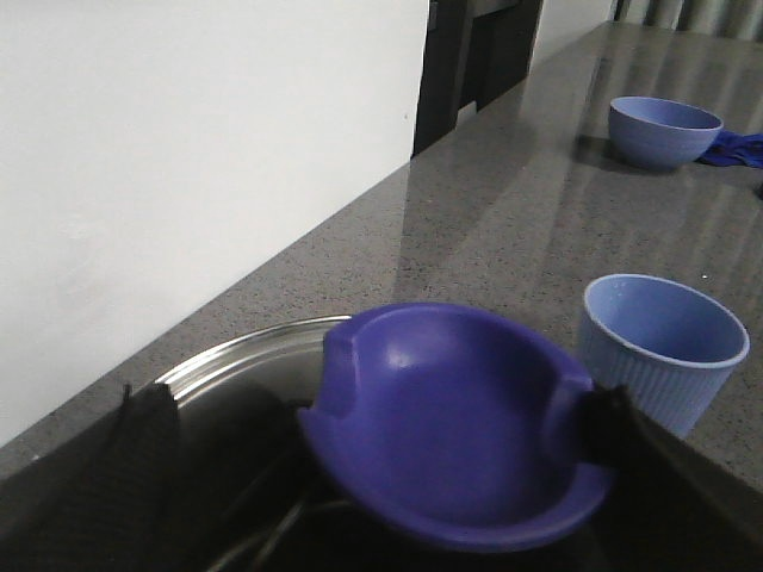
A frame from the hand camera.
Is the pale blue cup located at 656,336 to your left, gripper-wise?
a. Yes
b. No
b
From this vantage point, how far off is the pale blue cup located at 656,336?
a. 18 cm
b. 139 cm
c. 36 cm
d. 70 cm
c
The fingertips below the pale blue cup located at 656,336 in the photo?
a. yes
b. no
a
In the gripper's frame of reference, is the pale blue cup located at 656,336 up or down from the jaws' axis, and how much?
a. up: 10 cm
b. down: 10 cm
b
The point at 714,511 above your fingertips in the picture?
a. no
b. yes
a
